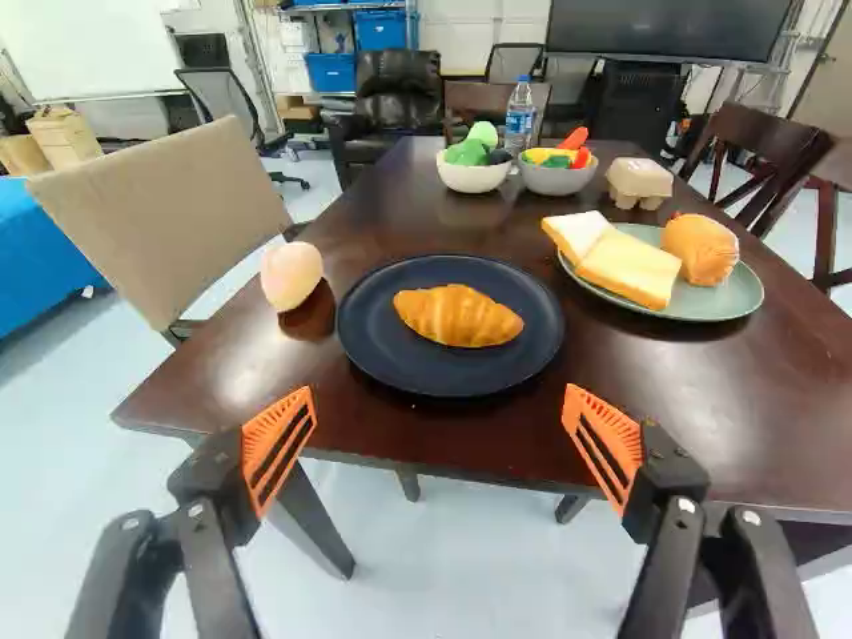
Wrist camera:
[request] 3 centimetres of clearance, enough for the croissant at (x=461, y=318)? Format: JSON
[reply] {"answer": false}
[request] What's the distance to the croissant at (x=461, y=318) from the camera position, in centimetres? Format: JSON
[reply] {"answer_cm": 31.9}
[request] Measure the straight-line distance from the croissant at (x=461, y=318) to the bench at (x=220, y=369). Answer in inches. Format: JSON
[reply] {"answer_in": 9.8}
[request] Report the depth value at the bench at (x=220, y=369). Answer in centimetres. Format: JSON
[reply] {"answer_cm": 31.9}
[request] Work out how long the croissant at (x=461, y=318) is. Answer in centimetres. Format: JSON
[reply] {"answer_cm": 12.7}
